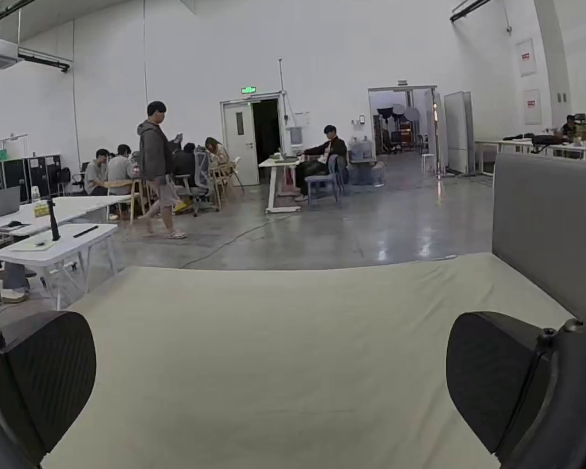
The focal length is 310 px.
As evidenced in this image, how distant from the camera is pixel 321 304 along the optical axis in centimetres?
124.8

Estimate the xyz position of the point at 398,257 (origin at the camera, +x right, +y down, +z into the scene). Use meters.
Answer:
(0.996, 0.244, 2.895)

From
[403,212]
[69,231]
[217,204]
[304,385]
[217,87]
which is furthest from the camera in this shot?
[217,87]

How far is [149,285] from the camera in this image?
4.748 feet

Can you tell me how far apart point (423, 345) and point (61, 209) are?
2.533m

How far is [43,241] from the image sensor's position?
1.243 m

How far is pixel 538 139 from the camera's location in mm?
3956

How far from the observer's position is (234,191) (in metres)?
6.803

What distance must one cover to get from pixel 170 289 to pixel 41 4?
28.810ft

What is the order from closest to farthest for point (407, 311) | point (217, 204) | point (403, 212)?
point (407, 311) < point (403, 212) < point (217, 204)

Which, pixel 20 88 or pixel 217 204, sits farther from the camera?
pixel 20 88

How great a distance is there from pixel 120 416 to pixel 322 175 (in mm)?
4631

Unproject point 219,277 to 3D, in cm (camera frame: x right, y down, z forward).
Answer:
(-36.3, 22.4, 154.2)

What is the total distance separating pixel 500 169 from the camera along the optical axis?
1.267 m

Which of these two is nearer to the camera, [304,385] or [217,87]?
[304,385]

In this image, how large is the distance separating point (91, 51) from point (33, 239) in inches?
325.12

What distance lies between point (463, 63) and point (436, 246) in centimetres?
594.0

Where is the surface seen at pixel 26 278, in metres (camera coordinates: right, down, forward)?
(-2.382, 0.562, 2.182)

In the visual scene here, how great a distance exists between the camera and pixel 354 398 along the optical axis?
764 millimetres

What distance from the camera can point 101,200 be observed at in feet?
7.875

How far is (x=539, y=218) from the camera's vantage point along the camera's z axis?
3.330 ft

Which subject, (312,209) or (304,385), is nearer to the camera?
(304,385)

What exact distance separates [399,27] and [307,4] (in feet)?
7.563
